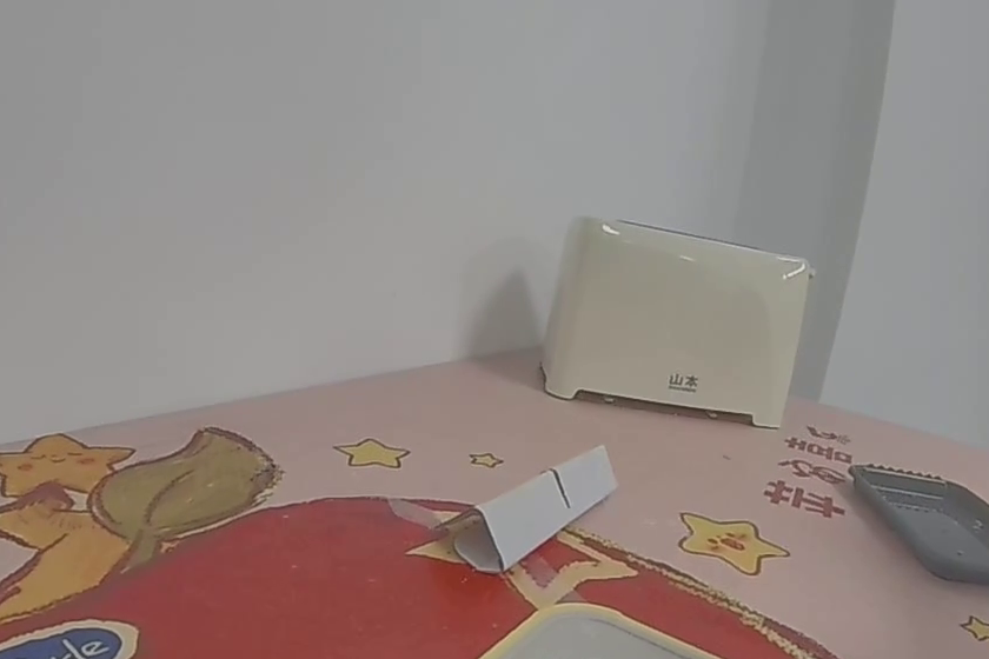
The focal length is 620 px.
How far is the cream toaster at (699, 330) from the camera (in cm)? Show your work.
Real span ~ 23.2 cm
Edge pixels: (553, 302), (797, 350)
Apparent span = sqrt((797 - 553)**2 + (350 - 302)**2) = 249 px
Depth = focal length * real span / apparent span = 620 * 23.2 / 249 = 57.8 cm
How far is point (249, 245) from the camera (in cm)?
36.0
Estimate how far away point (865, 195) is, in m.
1.195
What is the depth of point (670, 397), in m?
0.552
